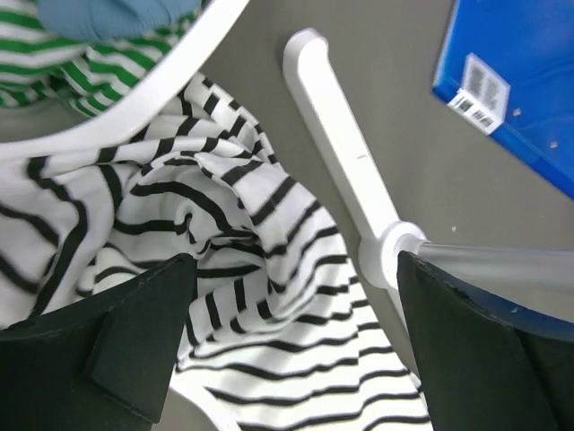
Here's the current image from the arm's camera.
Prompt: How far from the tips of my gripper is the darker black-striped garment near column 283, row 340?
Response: 7.6 centimetres

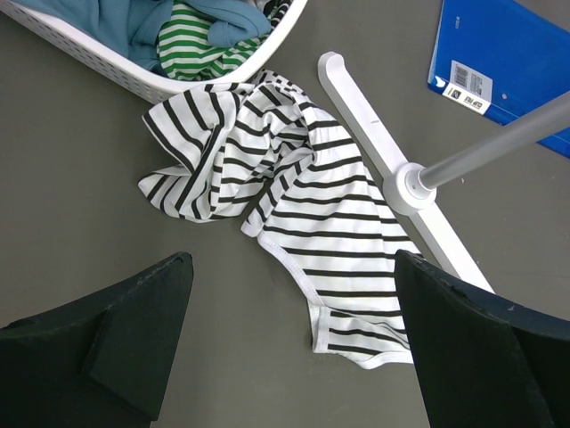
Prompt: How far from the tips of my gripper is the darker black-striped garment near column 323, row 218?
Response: 18.3 centimetres

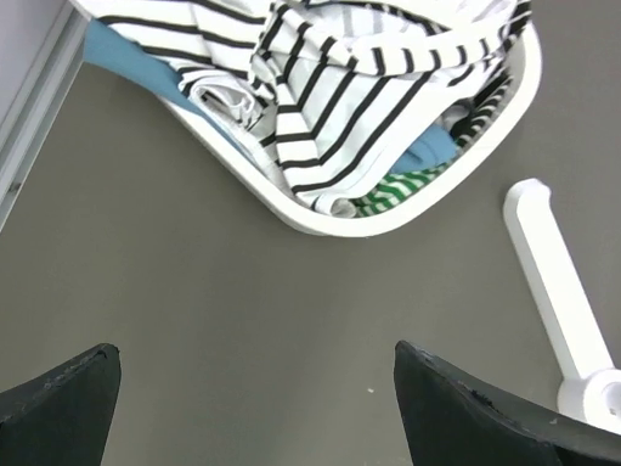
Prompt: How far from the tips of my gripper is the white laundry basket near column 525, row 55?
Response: 32.5 centimetres

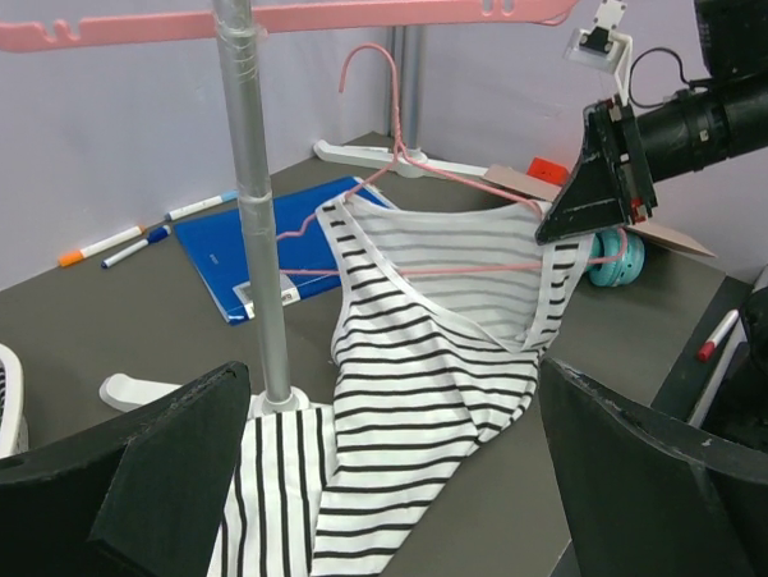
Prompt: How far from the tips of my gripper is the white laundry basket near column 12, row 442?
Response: 38.5 centimetres

